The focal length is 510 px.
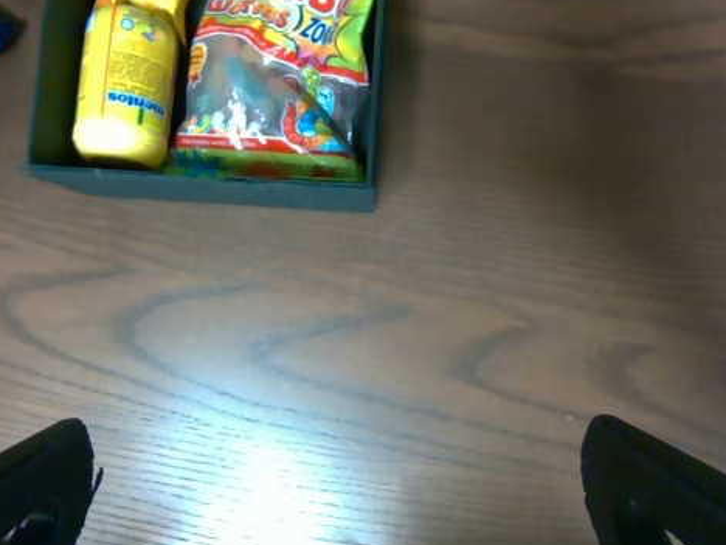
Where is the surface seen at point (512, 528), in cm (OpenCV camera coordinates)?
(9.8, 16.9, 33.6)

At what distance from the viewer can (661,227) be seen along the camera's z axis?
0.346m

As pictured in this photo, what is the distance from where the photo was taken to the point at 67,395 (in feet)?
1.113

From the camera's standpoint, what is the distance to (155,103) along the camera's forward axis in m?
0.300

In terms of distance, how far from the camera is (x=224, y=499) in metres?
0.336

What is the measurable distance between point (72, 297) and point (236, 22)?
0.716ft

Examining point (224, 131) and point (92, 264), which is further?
point (92, 264)

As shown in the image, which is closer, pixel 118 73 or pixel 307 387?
pixel 118 73

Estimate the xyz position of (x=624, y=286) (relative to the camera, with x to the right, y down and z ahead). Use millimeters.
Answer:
(172, 9, 344)

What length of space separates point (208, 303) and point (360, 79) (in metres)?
0.179

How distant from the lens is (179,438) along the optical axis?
33.8 cm

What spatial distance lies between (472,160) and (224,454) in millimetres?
262

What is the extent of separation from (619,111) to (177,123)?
11.80 inches

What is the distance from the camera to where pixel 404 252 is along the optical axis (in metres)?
0.345

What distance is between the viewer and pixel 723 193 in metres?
0.347

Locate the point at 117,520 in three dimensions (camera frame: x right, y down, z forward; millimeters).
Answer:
(-170, 172, 335)

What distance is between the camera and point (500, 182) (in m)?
0.347

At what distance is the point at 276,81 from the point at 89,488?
270 millimetres

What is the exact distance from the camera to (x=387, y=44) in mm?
352

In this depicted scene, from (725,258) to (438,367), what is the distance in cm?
20.2

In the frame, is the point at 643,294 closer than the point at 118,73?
No
